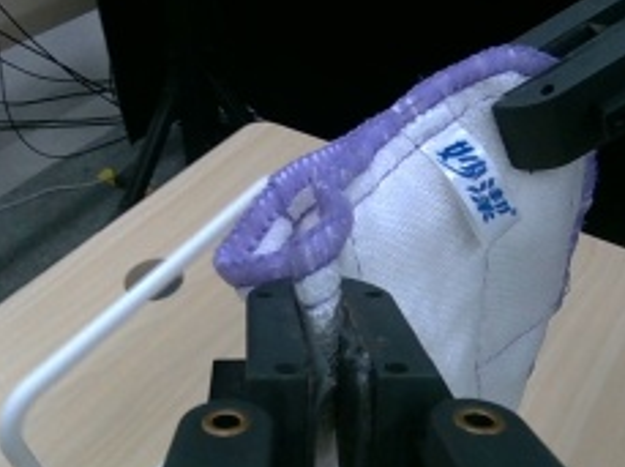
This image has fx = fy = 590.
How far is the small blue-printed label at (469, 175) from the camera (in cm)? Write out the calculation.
Real size ≈ 2.6 cm
Edge pixels: (443, 134), (504, 228)
Size in the image = sqrt((504 - 443)^2 + (228 - 134)^2) = 112 px
Depth = focal length * real size / size in the image = 590 * 2.6 / 112 = 13.7 cm
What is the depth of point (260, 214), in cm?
11.3
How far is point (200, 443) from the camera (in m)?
0.065
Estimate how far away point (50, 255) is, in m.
1.443
